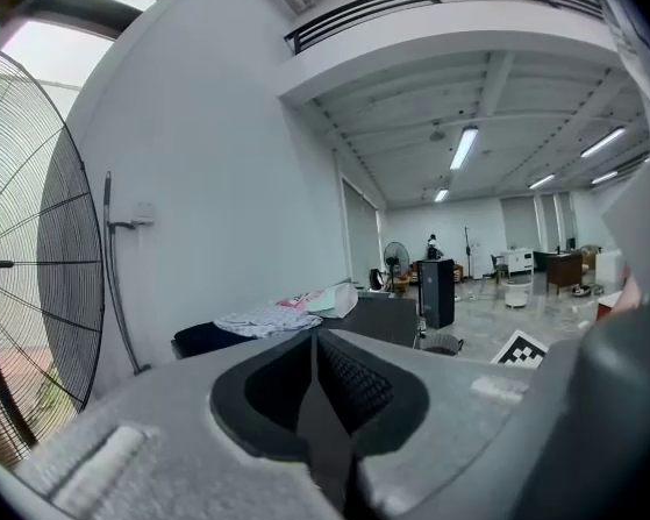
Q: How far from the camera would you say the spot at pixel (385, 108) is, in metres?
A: Approximately 1.537 m.
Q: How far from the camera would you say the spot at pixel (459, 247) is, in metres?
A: Approximately 4.312 m.
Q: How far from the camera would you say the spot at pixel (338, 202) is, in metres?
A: Approximately 2.077 m.
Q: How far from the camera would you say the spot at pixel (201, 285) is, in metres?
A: Approximately 0.634 m.
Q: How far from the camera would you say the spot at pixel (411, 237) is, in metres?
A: Approximately 4.725 m.
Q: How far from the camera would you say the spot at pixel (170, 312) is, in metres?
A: Approximately 0.509 m.
